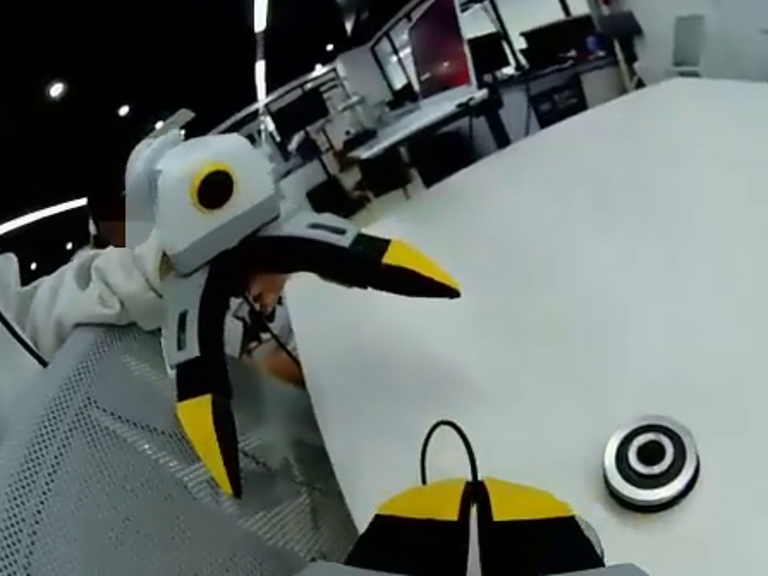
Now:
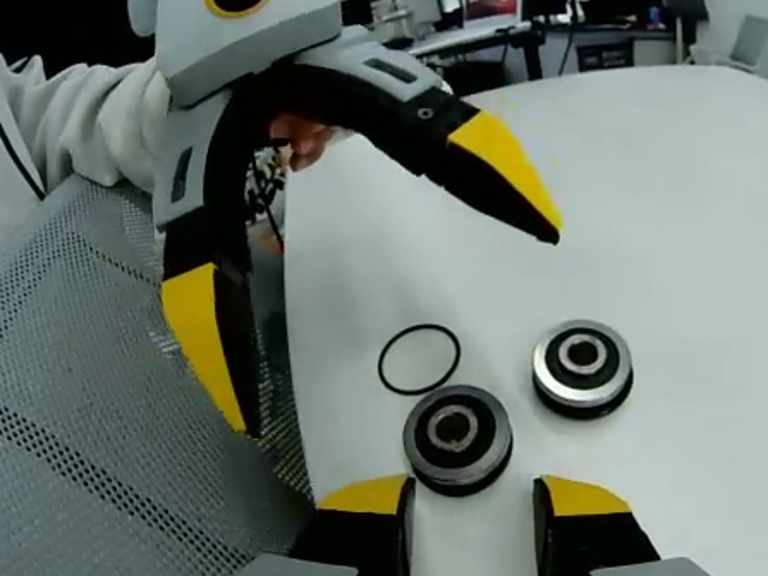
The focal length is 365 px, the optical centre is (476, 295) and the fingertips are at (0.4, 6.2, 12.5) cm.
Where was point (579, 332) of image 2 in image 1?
[644, 431]
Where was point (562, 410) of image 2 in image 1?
[634, 507]
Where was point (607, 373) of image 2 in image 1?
[674, 470]
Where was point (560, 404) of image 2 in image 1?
[633, 504]
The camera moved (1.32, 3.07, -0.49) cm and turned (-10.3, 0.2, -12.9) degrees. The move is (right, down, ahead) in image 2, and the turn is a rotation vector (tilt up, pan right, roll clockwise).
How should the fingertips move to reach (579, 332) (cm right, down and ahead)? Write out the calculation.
Same point in image 1: (644, 431)
Lens distortion: too large to triangulate
Depth ~ 15.4 cm
Right of the camera ~ 4.5 cm
Down from the camera ~ 1.6 cm
From the fingertips = (right, down, depth) - fingertips = (4.5, 1.6, 15.4) - (0.4, 6.2, 12.5) = (4.1, -4.6, 2.9) cm
Would the fingertips close on that exact spot? no
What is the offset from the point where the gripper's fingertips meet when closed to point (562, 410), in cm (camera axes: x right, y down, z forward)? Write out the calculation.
Same point in image 1: (634, 507)
Lens distortion: too large to triangulate
Depth ~ 14.1 cm
Right of the camera ~ 3.5 cm
Down from the camera ~ 4.7 cm
From the fingertips = (right, down, depth) - fingertips = (3.5, 4.7, 14.1) - (0.4, 6.2, 12.5) = (3.1, -1.5, 1.6) cm
Would the fingertips close on that exact spot? no
